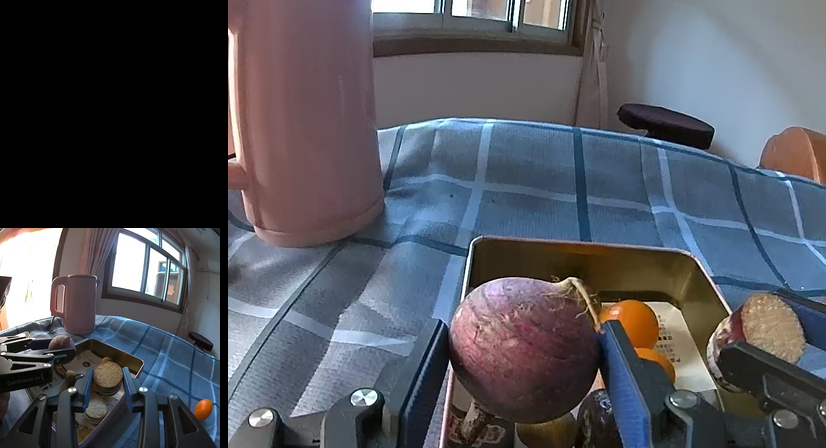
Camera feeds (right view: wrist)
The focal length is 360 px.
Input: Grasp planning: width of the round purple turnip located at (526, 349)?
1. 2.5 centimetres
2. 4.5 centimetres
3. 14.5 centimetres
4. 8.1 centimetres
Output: 2
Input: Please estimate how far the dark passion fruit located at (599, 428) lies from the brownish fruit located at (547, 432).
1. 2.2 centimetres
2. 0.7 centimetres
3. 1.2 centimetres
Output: 1
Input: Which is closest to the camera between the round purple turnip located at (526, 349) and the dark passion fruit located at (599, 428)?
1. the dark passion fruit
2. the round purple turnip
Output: 2
